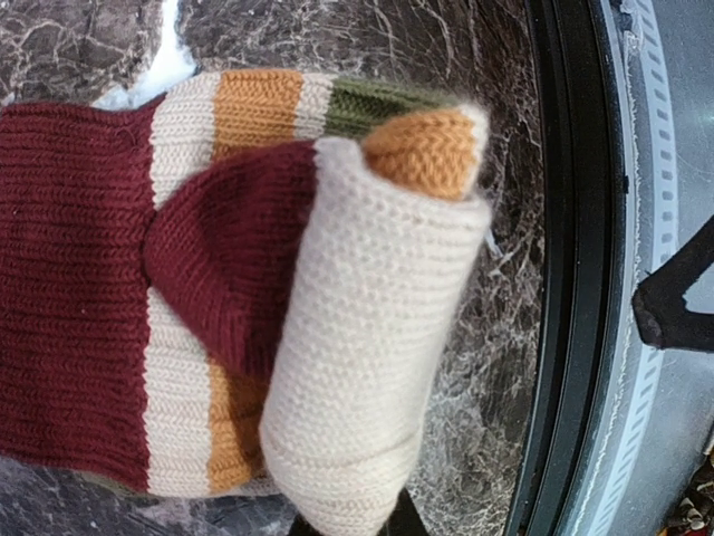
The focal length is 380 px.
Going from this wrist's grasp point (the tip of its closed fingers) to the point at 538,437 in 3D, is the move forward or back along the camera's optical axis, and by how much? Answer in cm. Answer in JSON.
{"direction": "forward", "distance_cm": 4.0}

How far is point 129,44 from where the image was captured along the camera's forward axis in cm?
6.4

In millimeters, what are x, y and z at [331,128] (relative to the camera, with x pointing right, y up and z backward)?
(-3, 24, -63)

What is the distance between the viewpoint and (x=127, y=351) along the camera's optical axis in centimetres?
6.1

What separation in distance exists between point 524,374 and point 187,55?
0.455ft

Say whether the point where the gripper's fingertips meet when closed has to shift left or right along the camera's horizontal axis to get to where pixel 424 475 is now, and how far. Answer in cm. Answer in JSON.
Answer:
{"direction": "right", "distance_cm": 2.3}

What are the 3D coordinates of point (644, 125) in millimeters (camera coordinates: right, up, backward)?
(140, 68, -134)

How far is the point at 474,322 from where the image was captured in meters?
0.11

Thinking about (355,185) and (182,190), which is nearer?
(355,185)

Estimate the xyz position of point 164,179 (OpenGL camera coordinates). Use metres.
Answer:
(-0.033, 0.016, -0.062)

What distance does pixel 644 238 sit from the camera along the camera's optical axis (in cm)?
14.1

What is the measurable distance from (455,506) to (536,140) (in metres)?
0.13

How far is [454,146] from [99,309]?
0.208 ft

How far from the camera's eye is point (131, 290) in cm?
6.2

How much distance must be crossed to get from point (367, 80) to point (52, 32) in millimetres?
77

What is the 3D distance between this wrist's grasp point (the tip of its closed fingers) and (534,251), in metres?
0.09

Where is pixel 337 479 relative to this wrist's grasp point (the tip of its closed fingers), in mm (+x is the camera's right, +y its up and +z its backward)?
(-4, 22, 40)

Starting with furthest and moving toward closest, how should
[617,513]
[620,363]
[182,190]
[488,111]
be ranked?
1. [617,513]
2. [620,363]
3. [488,111]
4. [182,190]

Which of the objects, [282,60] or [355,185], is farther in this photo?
[282,60]

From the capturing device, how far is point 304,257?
0.148 ft

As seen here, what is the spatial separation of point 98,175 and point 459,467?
133 mm

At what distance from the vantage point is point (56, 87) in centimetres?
5.9

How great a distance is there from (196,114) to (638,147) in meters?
0.18

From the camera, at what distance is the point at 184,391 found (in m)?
0.06

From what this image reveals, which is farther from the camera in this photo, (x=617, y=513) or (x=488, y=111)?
(x=617, y=513)

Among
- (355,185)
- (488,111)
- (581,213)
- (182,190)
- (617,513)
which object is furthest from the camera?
(617,513)

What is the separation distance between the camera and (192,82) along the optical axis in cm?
6.3
